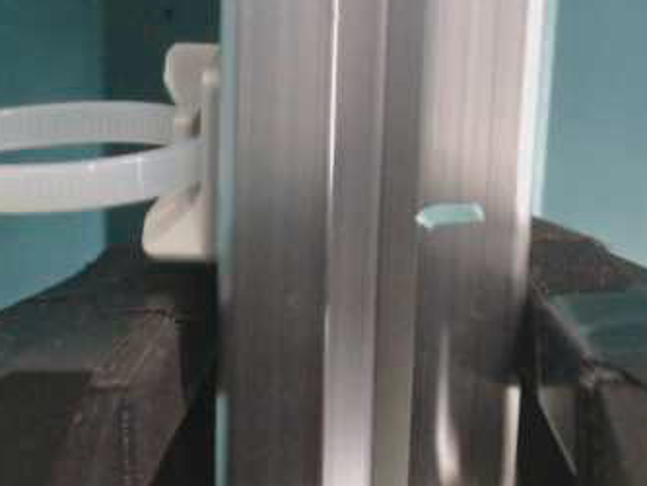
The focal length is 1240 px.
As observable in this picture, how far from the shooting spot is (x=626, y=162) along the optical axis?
7.09 inches

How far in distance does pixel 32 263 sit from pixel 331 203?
0.091m

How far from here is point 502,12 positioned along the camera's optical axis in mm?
110

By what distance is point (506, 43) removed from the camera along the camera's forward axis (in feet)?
0.363

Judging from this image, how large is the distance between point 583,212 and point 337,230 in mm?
78

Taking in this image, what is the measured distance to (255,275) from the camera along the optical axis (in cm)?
11.4

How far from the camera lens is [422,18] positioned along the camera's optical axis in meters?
0.110

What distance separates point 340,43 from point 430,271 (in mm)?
22

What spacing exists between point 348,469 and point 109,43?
0.263 feet

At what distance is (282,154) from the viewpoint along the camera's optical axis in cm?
11.2

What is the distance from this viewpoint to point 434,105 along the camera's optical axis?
11.1 centimetres

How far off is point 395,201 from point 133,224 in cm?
8.5

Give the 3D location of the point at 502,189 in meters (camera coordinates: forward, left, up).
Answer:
(0.113, -0.016, 0.005)

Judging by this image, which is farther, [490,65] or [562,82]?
[562,82]

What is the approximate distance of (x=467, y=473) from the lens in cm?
11.9

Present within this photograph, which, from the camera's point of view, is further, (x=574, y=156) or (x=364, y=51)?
(x=574, y=156)

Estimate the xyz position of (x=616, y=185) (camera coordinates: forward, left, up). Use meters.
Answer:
(0.181, -0.043, 0.008)

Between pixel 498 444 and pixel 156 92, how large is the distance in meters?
0.082

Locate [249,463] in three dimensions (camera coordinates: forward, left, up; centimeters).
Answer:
(11.8, 0.7, -2.1)

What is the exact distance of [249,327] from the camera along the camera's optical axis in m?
0.115
